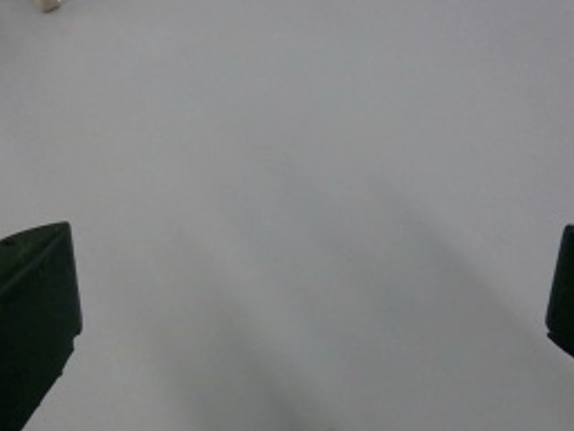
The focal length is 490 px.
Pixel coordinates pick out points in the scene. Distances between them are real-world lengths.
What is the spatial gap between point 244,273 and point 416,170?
0.092 meters

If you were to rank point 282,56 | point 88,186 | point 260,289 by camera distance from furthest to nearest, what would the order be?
1. point 282,56
2. point 88,186
3. point 260,289

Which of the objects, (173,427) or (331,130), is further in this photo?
(331,130)

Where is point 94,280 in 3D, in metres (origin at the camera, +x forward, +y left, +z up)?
(0.196, 0.079, -0.026)

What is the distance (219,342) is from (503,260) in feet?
0.396

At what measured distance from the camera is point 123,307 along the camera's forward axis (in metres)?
0.191

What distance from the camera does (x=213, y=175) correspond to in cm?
22.2

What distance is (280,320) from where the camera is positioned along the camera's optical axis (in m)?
0.190

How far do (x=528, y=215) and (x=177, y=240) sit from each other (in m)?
0.153

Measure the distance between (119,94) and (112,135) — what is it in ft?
0.086

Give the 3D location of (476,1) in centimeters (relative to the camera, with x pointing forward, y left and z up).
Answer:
(28.4, -11.1, 12.5)

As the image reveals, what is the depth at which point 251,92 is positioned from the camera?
9.70 inches

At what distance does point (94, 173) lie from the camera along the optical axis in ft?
0.725

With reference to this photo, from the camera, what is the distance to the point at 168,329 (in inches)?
7.36

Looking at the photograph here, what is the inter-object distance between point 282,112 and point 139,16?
0.109m

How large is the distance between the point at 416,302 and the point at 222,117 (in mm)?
126

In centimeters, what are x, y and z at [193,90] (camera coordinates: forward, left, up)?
(24.6, 4.8, 6.4)

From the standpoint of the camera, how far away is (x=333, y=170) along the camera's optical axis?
224mm

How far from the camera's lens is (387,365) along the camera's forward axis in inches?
7.18

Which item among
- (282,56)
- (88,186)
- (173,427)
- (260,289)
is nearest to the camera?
(173,427)

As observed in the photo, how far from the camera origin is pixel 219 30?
0.881ft

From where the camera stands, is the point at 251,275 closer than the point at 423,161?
Yes

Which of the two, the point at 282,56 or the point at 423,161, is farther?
the point at 282,56
